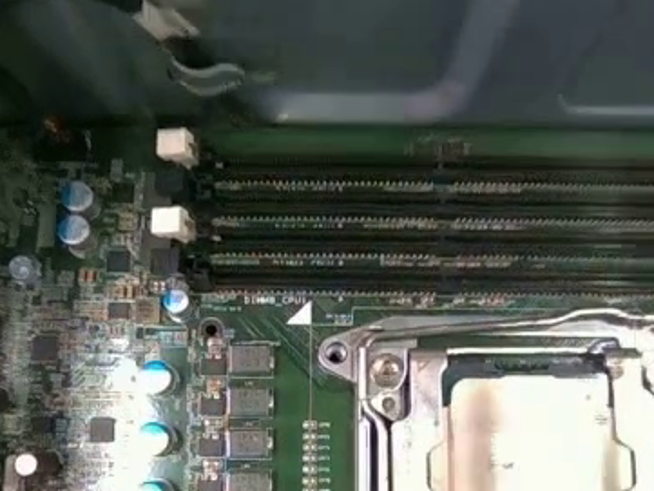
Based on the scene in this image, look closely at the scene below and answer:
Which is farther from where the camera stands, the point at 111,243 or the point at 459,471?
the point at 111,243

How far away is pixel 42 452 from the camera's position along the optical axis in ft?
0.561

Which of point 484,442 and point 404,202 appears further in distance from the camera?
point 404,202

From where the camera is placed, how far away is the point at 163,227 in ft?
0.575

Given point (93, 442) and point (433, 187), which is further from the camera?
point (433, 187)

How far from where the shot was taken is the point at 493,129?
0.204m

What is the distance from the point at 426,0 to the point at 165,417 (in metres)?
0.116

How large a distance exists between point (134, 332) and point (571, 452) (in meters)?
0.114

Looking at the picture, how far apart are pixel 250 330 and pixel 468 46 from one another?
0.286 feet

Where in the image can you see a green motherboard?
[11, 299]

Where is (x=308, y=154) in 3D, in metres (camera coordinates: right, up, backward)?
(-0.005, 0.024, -0.200)

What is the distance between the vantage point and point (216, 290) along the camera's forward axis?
0.616 feet

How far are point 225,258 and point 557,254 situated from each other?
0.289 ft

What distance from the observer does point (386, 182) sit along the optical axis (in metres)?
0.197

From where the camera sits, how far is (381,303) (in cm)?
18.8

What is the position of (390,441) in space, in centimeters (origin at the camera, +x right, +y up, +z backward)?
(1.6, -4.8, -17.4)

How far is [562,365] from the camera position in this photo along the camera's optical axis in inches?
7.04

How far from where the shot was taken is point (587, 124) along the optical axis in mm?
202
